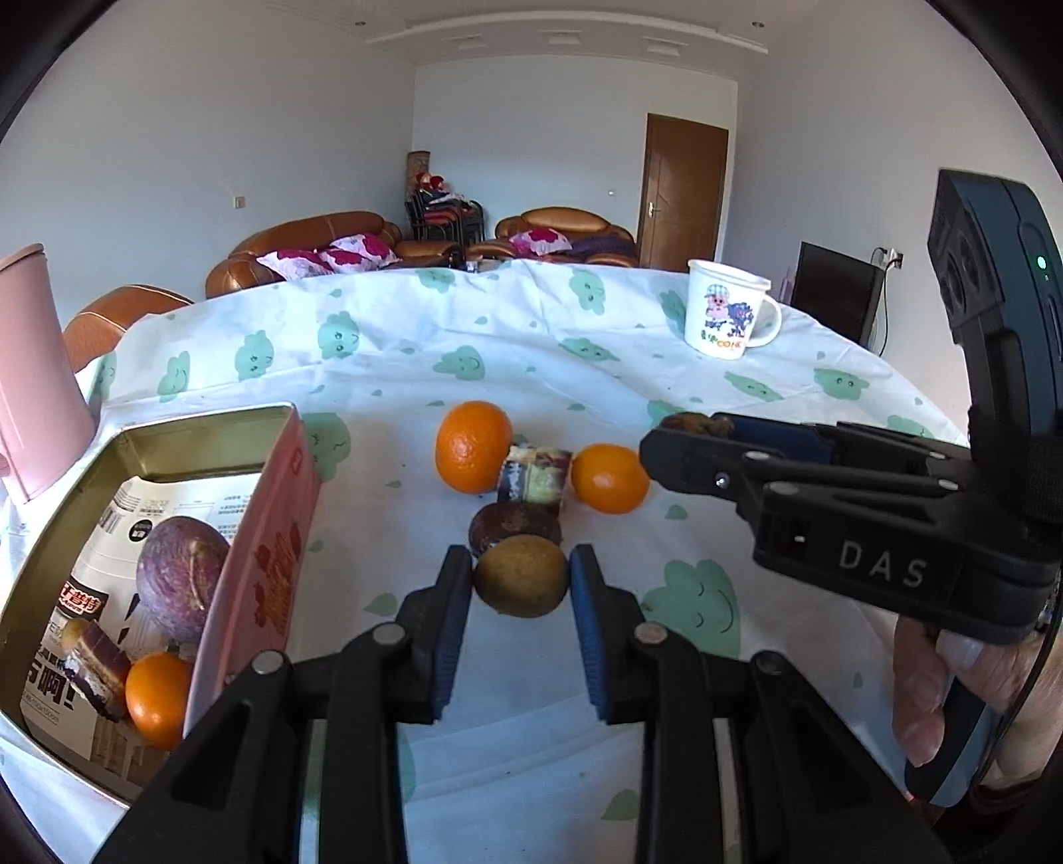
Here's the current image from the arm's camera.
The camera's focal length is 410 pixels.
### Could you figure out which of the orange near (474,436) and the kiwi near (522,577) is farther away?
The orange.

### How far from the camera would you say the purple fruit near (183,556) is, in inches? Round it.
4 inches.

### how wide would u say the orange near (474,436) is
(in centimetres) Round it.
3 centimetres.

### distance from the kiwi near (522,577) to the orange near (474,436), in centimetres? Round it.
9 centimetres.

